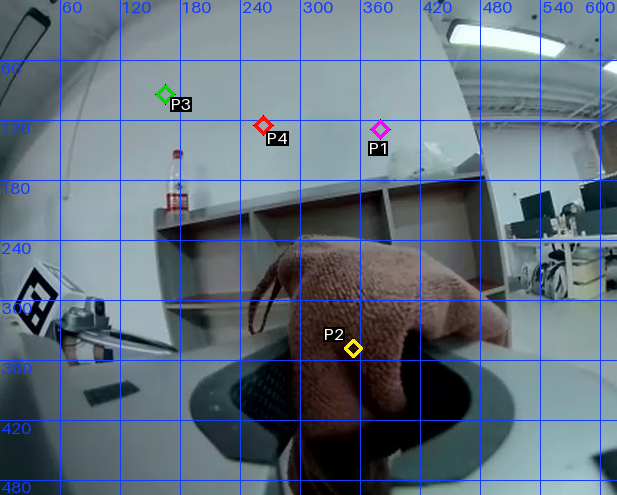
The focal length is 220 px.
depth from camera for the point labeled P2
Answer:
Around 7.6 centimetres
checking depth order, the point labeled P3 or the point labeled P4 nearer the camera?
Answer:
The point labeled P4
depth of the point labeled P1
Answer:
Around 56.2 centimetres
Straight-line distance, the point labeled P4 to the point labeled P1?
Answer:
Around 37.2 centimetres
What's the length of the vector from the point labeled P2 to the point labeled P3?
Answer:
Around 113.3 centimetres
